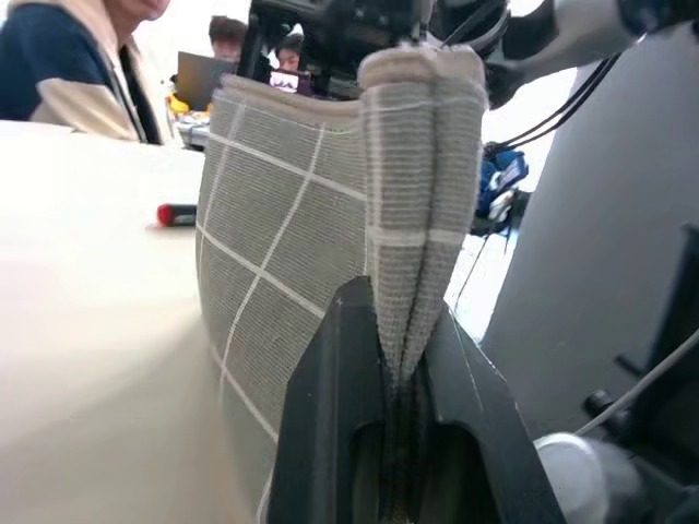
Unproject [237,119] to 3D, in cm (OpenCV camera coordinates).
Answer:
(-4.3, -5.6, 16.5)

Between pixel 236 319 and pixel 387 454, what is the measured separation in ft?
0.31

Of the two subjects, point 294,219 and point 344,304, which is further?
point 294,219

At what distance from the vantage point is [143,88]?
95.3 centimetres

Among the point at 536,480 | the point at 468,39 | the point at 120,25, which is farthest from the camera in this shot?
the point at 120,25

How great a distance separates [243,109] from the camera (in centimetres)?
16.3

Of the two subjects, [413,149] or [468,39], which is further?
[468,39]

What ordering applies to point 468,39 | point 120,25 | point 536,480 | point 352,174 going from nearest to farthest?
point 536,480 < point 352,174 < point 468,39 < point 120,25

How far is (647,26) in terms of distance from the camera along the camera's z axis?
0.969 ft

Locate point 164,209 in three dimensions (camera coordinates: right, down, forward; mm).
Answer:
(-164, -49, 382)

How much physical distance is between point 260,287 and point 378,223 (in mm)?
84

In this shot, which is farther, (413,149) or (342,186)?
(342,186)

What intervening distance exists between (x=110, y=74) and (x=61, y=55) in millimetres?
84

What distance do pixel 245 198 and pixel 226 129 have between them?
1.39 inches

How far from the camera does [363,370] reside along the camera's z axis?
0.198 ft

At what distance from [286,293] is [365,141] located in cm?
7.2

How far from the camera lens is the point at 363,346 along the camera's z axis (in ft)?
0.21

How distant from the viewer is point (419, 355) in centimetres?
6.5

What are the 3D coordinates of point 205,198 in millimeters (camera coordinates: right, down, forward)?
(-59, -27, 176)

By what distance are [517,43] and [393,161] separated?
321mm

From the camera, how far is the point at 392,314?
0.07 meters

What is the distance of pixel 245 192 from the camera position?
0.15 meters

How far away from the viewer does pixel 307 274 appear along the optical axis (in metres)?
0.12
